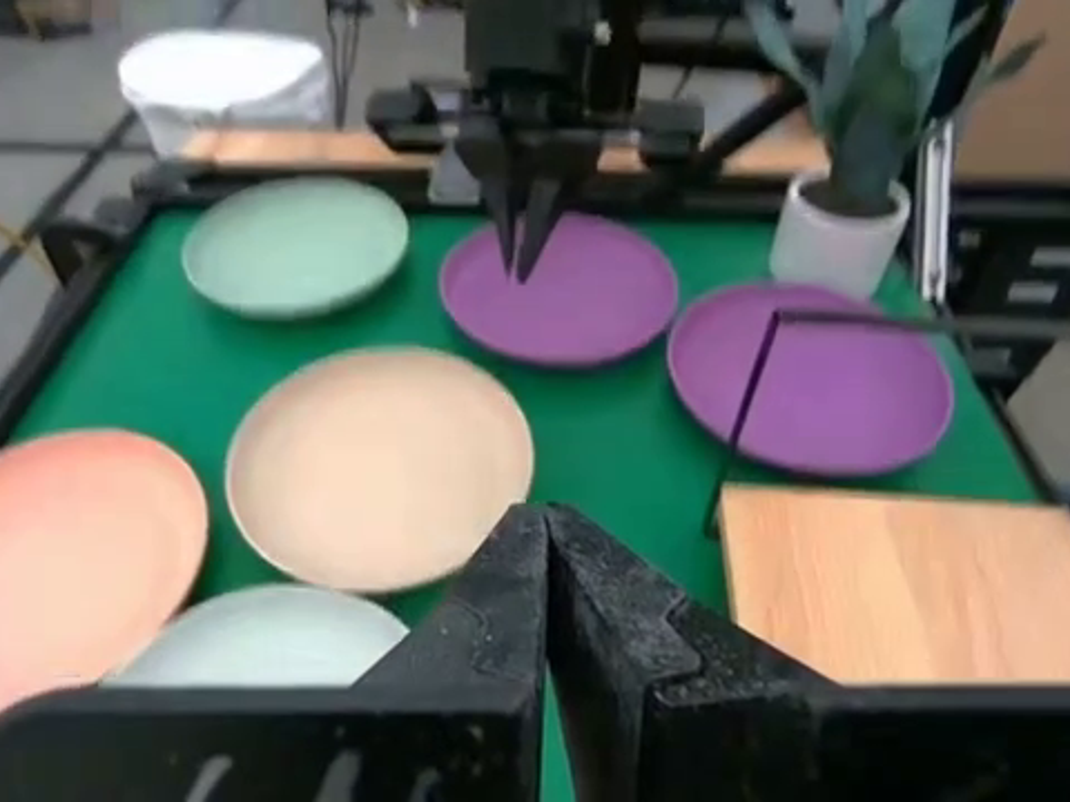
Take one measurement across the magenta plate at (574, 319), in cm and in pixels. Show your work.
True span ≈ 19.5 cm
Edges: (448, 311), (675, 274)
Span in the image = √((675 - 448)² + (311 - 274)²) = 230 px
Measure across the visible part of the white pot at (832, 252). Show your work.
True span ≈ 8.9 cm
Edges: (781, 218), (894, 244)
Span in the image = √((894 - 781)² + (244 - 218)²) = 116 px
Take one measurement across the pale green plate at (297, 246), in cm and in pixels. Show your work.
True span ≈ 19.9 cm
Edges: (183, 248), (404, 248)
Span in the image = 404 - 183 = 221 px
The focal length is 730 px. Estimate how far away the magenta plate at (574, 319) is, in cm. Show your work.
Distance = focal length · true span / span in the image = 730 · 19.5 / 230 = 61.9 cm
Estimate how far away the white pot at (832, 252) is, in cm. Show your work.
Distance = focal length · true span / span in the image = 730 · 8.9 / 116 = 56.0 cm
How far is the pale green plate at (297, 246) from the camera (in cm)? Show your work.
Distance = focal length · true span / span in the image = 730 · 19.9 / 221 = 65.7 cm
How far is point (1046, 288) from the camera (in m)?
0.751
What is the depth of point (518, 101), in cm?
37.2
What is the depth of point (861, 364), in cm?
55.0
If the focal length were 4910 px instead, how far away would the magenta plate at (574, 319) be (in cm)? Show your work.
Distance = focal length · true span / span in the image = 4910 · 19.5 / 230 = 416.3 cm
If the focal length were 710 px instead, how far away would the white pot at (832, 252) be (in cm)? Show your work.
Distance = focal length · true span / span in the image = 710 · 8.9 / 116 = 54.5 cm
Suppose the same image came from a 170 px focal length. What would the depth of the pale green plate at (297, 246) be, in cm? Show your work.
Distance = focal length · true span / span in the image = 170 · 19.9 / 221 = 15.3 cm
